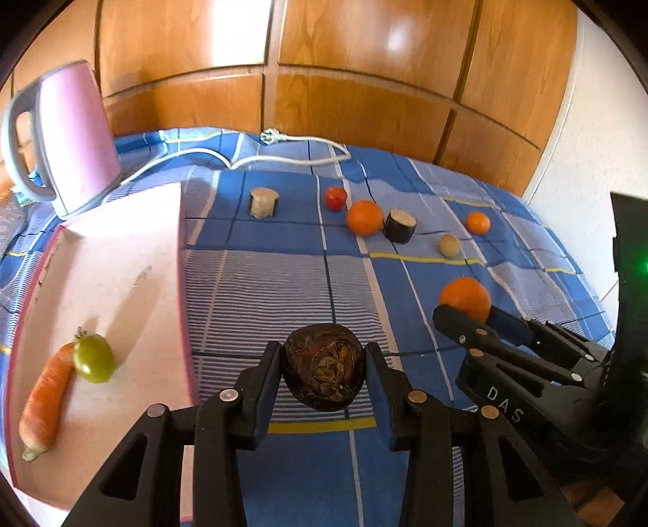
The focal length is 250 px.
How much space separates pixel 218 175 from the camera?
10.81 inches

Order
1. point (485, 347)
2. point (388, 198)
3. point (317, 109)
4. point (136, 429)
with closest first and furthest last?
point (136, 429), point (485, 347), point (388, 198), point (317, 109)

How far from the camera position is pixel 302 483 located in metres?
0.104

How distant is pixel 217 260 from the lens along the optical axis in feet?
0.682

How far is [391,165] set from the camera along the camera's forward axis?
40.3 cm

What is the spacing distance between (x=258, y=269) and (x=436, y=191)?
0.338 metres

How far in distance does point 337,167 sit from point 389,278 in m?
0.220

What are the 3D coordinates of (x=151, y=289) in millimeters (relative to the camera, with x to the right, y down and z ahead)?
(-139, 6, 169)

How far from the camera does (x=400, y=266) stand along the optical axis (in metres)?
0.238

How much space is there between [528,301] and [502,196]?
1.211 ft

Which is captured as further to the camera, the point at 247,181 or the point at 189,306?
the point at 247,181

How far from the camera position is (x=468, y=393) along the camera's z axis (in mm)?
86

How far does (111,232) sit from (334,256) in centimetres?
25.7

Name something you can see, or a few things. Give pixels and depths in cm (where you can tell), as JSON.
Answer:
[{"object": "pink kettle", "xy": [67, 142]}, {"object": "white wall", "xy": [587, 161]}, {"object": "pink tray", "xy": [134, 259], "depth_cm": 18.7}, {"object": "carrot", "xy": [42, 399]}, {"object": "dark brown round fruit", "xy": [322, 367], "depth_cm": 10.4}, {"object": "green tomato", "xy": [93, 358]}]

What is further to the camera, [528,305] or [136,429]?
[528,305]

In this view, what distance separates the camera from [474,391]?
8.2cm

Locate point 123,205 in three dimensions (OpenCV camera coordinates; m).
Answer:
(-0.228, -0.088, 0.209)

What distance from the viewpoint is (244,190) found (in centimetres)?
27.9
